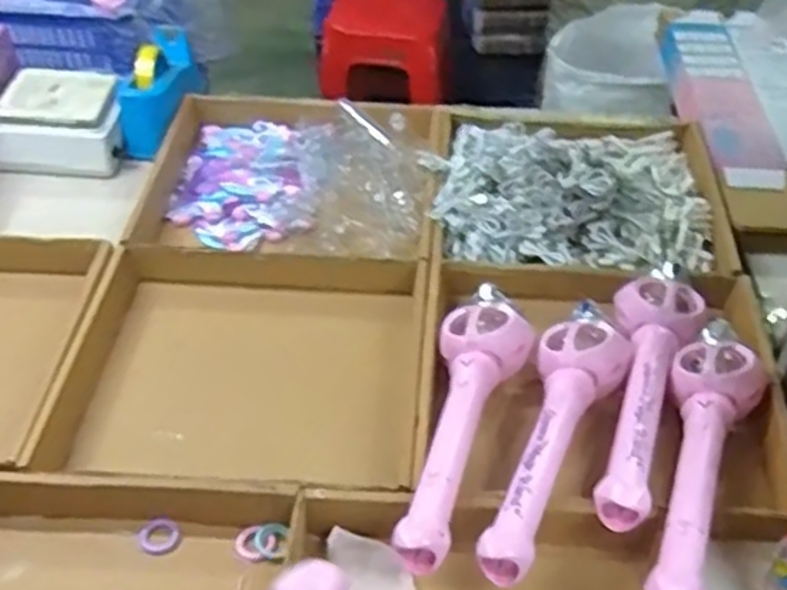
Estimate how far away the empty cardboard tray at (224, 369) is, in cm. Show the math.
Endpoints: (68, 361), (421, 381)
Real size ≈ 40.5 cm
Size in the image = √((421 − 68)² + (381 − 361)²) = 354 px
Focal length ≈ 850 px
Distance = focal length × real size / size in the image = 850 × 40.5 / 354 = 97.2 cm
